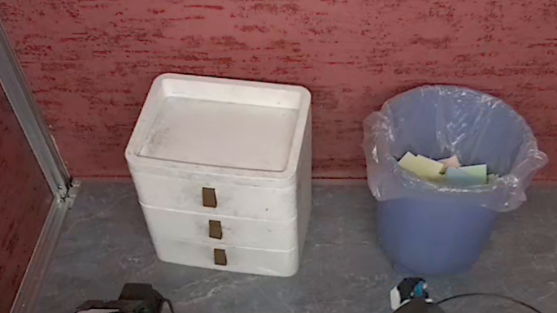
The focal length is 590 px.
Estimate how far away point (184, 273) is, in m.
1.08
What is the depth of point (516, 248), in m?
1.13
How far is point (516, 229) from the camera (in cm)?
116.3
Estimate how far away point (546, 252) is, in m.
1.12
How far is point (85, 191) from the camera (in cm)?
122.3
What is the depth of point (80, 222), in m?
1.16
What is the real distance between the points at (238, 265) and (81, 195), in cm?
39.4
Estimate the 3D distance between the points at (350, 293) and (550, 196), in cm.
49.4
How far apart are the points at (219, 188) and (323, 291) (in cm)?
27.4
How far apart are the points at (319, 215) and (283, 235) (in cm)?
20.0
